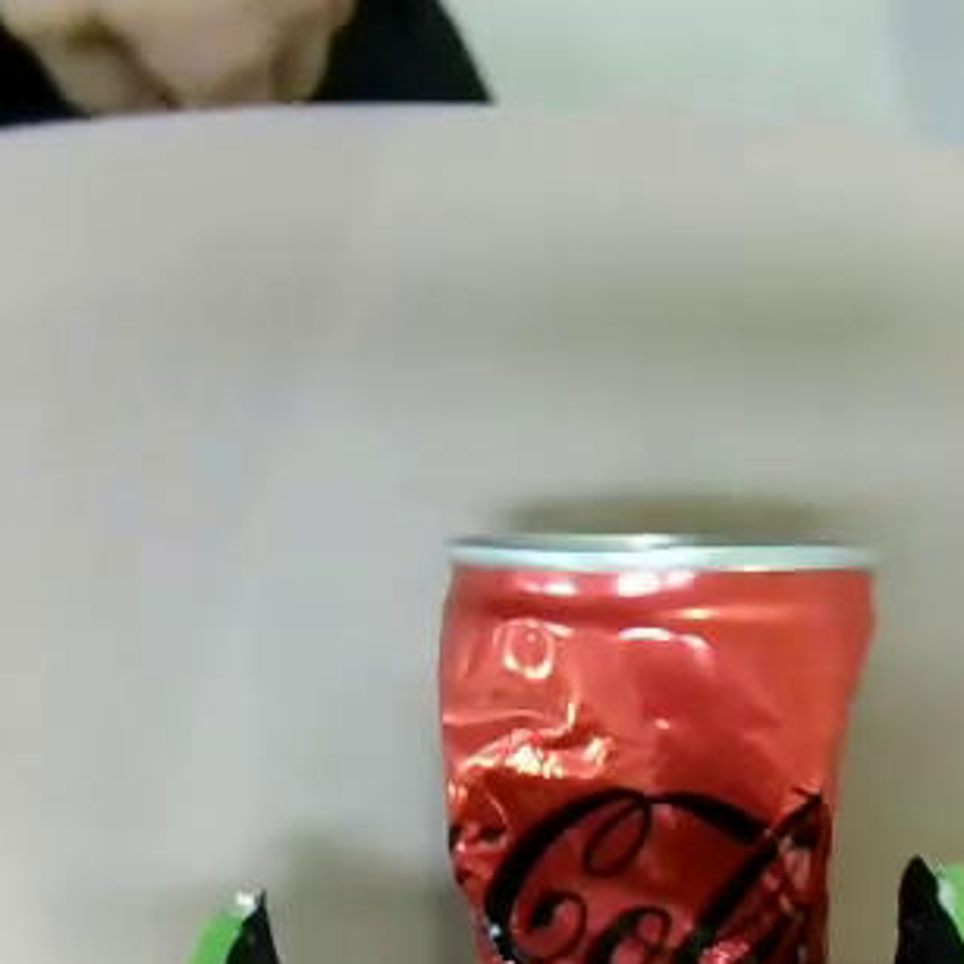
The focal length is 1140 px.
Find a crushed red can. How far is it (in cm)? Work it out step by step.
Position in the image: (645, 689)
Opposite edges: (476, 909), (824, 922)
Size in the image = sqrt((824 - 476)^2 + (922 - 909)^2) = 348 px
Actual size ≈ 4.0 cm
Distance from the camera = focal length * actual size / size in the image = 1140 * 4.0 / 348 = 13.1 cm
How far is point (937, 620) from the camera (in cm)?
14.6
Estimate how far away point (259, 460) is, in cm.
14.9
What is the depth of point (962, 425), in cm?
14.3
